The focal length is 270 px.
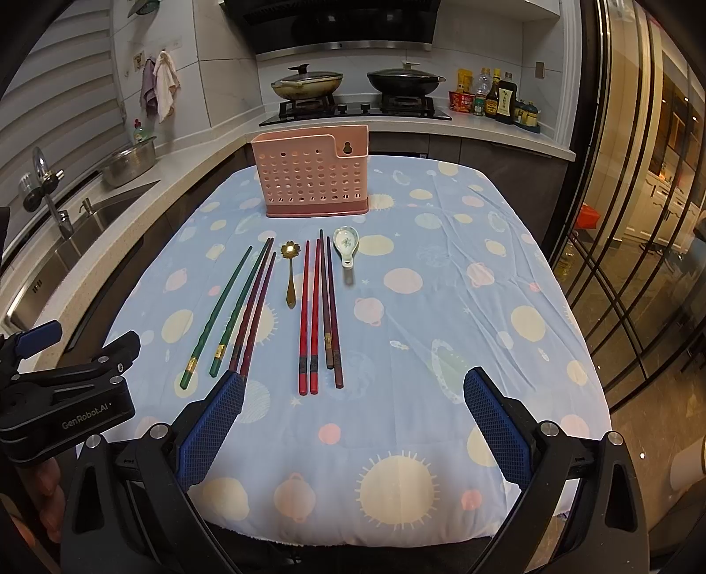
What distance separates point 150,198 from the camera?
0.481m

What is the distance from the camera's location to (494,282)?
0.334 metres

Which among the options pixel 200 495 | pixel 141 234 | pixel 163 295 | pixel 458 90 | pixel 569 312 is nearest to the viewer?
pixel 200 495

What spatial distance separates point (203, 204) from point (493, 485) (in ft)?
2.294

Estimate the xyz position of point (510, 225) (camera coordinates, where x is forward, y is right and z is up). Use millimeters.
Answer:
(432, 284, 131)

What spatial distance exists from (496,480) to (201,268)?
45.7 centimetres

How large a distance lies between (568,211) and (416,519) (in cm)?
129.2

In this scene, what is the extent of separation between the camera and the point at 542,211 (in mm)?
973

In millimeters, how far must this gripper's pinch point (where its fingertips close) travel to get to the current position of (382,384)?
130

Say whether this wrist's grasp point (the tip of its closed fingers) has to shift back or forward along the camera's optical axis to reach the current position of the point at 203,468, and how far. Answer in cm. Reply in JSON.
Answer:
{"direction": "back", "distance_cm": 6.3}

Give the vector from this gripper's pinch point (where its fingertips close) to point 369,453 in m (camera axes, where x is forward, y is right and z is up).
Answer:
(0.073, 0.011, -0.094)

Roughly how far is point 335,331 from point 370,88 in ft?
4.614

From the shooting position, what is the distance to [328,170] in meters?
0.395

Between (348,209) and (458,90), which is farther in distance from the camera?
(458,90)

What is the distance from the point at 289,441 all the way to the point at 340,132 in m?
0.444

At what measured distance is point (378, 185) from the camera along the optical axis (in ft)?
1.751

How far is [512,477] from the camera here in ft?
0.205

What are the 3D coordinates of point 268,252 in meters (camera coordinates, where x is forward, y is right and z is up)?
(0.389, -0.128, 0.066)

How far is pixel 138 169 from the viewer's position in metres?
0.675

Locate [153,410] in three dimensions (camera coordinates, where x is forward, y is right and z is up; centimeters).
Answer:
(22.1, -22.1, -12.5)

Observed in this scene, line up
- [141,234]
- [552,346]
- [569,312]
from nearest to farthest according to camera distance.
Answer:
[552,346], [569,312], [141,234]

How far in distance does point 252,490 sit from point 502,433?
20.7cm

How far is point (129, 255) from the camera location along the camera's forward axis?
1.343 ft

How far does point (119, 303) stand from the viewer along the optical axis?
0.390 meters

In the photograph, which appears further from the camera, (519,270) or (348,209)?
(348,209)

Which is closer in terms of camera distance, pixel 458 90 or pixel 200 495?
pixel 200 495

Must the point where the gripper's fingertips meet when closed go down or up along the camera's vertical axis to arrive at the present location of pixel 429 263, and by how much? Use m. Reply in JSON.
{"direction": "up", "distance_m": 0.081}
